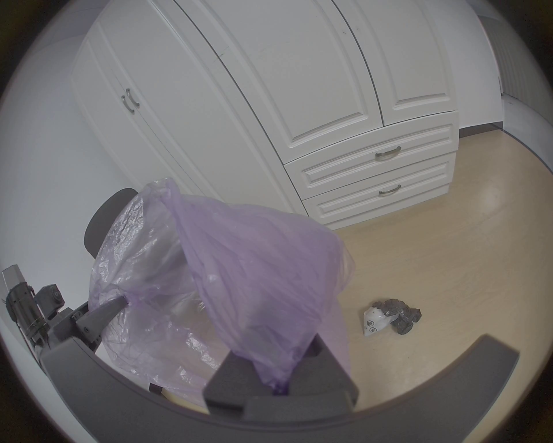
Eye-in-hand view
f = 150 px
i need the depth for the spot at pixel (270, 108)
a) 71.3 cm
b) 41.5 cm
b
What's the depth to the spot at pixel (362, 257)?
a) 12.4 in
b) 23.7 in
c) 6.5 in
b
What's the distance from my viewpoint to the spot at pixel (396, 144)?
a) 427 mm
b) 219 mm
a
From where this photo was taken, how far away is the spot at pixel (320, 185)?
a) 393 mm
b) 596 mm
b
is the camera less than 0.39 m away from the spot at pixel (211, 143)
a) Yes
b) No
b
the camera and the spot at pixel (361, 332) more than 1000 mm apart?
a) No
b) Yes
a
